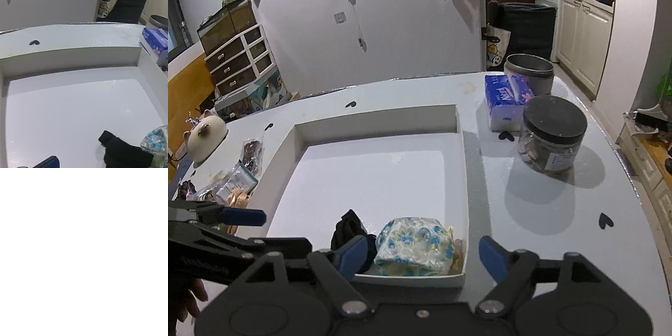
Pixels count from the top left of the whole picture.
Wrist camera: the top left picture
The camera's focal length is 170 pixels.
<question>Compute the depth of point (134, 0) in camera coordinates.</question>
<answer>About 1206mm from the camera.</answer>
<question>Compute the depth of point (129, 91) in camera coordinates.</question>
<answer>About 348mm from the camera.</answer>
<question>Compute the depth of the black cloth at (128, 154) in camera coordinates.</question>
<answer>About 211mm from the camera.</answer>
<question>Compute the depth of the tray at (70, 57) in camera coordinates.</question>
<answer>About 365mm from the camera.</answer>
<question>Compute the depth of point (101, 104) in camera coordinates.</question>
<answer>About 318mm from the camera.</answer>
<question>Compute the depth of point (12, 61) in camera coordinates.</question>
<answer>About 328mm from the camera.</answer>
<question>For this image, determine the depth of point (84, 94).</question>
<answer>That's 331mm.</answer>
